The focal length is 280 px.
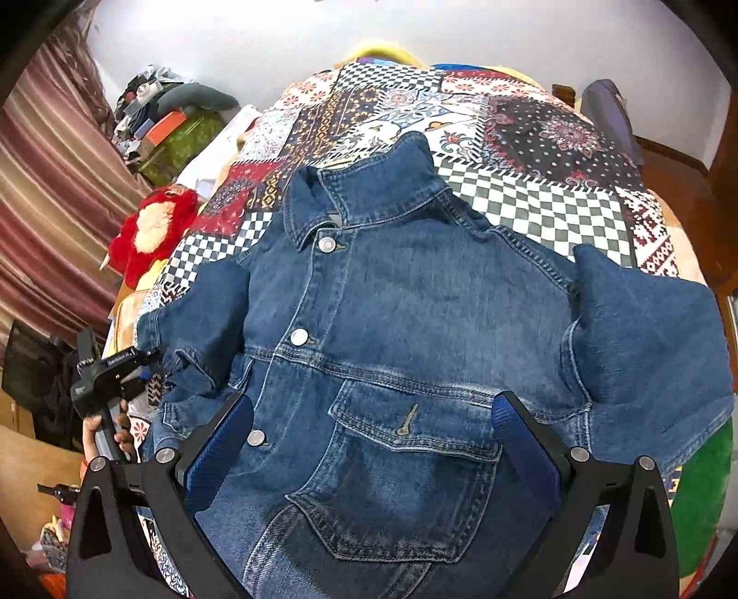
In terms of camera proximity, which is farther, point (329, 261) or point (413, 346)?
point (329, 261)

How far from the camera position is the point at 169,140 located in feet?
3.25

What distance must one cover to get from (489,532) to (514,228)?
260 millimetres

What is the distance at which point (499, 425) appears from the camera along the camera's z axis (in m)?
0.10

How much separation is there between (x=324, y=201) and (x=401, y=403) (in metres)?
0.23

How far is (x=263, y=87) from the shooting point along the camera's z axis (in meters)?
1.14

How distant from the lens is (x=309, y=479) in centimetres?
17.4

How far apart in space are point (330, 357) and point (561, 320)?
20.2 centimetres

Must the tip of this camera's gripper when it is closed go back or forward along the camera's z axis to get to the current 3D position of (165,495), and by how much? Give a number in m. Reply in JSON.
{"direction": "back", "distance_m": 0.082}

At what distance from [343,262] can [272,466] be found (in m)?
0.20

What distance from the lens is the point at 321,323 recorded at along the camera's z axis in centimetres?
25.9

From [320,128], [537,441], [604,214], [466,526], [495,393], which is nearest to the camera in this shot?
[537,441]

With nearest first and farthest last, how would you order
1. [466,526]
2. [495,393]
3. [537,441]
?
[537,441] < [466,526] < [495,393]

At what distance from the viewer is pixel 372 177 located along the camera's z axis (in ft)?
0.89

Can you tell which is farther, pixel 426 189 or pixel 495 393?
pixel 426 189

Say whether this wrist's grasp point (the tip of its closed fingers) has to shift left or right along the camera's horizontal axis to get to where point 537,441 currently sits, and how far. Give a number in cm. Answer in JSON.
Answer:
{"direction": "right", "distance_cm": 5.1}

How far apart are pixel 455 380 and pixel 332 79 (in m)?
0.69

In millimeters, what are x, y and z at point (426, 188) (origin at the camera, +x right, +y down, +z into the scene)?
(51, -115, 246)

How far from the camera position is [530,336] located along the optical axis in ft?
0.66

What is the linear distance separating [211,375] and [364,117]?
1.609ft

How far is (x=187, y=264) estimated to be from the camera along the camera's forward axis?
409 mm

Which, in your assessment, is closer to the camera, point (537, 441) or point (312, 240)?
point (537, 441)

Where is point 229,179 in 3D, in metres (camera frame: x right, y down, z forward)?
(-0.305, -0.280, 0.504)

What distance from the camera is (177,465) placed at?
6.1 centimetres

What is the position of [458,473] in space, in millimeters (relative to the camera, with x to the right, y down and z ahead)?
(57, 108, 158)

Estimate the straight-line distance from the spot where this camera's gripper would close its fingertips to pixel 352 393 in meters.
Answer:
0.10

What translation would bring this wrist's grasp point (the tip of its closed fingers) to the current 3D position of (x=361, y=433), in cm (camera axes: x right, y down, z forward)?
(-0.9, 5.5, 6.8)
